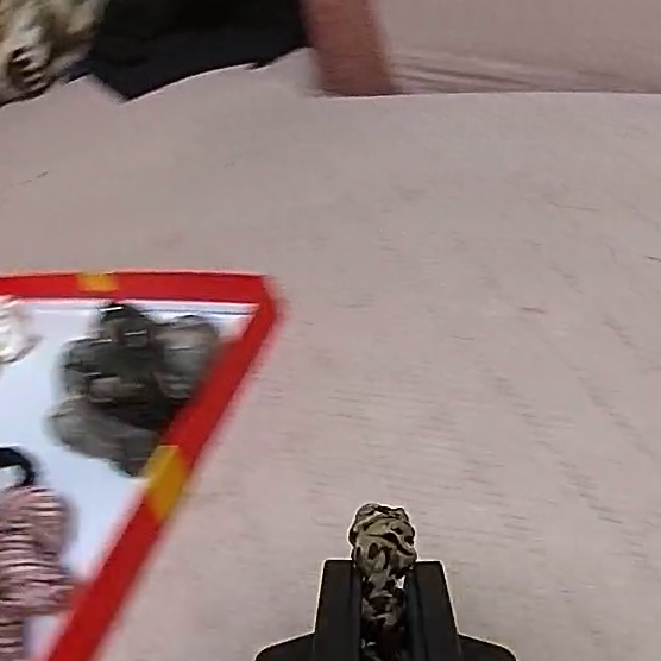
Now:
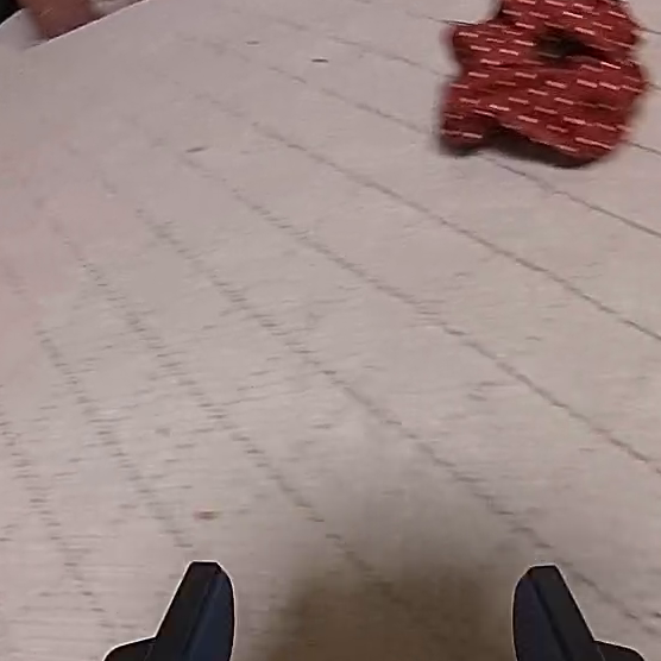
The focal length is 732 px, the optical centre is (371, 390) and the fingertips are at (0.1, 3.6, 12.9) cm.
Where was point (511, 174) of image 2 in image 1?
out of view
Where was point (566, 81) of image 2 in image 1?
out of view
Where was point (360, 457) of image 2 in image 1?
out of view
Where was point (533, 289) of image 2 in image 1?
out of view
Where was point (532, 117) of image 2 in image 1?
out of view
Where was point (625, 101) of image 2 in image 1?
out of view
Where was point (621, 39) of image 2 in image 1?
out of view
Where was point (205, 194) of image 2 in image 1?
[543, 361]
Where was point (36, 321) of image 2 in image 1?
[364, 430]
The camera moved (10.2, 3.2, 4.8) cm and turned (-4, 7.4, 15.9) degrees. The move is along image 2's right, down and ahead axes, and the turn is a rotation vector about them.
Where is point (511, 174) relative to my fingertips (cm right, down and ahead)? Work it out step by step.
Same point in image 1: out of view, so can't triangulate
Depth by eye ≈ 25.1 cm
Right of the camera ≈ 5.0 cm
Down from the camera ≈ -7.7 cm
Offset = (right, down, depth) − fingertips = (5.0, -7.7, 25.1) − (0.1, 3.6, 12.9) = (4.9, -11.3, 12.2) cm
Is that point where the fingertips would close? no
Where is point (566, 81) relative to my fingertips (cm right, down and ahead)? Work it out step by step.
Same point in image 1: out of view, so can't triangulate
Depth by eye ≈ 23.2 cm
Right of the camera ≈ 6.8 cm
Down from the camera ≈ -10.7 cm
Offset = (right, down, depth) − fingertips = (6.8, -10.7, 23.2) − (0.1, 3.6, 12.9) = (6.7, -14.3, 10.3) cm
Is that point where the fingertips would close? no
